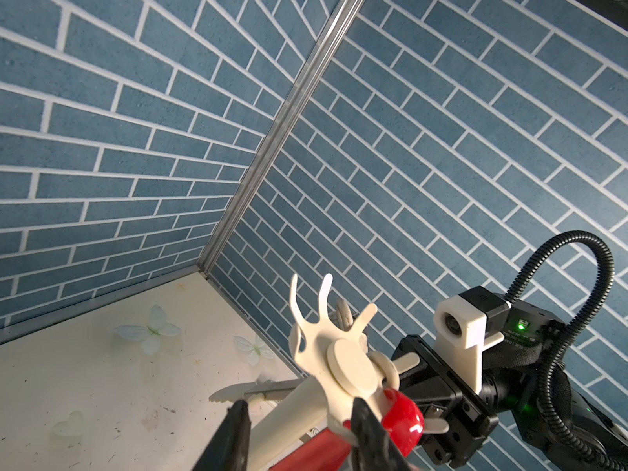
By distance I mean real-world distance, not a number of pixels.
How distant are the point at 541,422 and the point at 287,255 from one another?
1.767ft

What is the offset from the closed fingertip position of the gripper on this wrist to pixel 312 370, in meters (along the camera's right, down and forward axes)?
(0.005, 0.004, 0.029)

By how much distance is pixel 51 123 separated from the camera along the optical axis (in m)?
0.273

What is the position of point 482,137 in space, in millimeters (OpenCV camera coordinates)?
(314, -170, 526)

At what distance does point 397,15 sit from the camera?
0.548m

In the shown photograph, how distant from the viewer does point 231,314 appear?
2.184 feet

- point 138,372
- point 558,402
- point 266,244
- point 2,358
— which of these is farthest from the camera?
point 266,244

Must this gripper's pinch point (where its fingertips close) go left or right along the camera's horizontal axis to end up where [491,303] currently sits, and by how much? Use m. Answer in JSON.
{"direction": "right", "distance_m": 0.151}

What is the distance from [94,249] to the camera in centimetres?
42.2

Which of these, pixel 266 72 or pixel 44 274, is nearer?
pixel 44 274

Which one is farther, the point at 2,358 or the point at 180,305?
the point at 180,305

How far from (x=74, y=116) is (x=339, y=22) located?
0.499 metres

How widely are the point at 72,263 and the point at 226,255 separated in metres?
0.378

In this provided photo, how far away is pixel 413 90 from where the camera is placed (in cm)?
55.4

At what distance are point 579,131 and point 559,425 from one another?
1.499 feet

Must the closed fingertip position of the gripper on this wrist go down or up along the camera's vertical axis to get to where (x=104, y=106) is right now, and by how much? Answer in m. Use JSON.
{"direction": "up", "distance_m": 0.198}

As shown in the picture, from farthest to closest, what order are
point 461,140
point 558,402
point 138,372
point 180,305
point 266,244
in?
point 266,244
point 180,305
point 461,140
point 138,372
point 558,402

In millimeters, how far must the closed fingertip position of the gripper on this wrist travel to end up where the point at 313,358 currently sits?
31

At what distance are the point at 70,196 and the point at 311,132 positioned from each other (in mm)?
466

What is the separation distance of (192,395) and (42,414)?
0.203 metres

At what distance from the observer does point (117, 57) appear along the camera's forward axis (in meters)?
0.288

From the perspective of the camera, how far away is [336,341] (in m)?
0.128

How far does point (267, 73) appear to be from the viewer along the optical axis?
50.7 cm

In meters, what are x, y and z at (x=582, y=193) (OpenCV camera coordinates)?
(0.463, -0.066, 0.490)

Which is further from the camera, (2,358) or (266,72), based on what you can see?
(266,72)

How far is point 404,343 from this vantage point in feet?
0.929

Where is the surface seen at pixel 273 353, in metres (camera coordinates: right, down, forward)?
(-0.107, 0.286, 0.659)
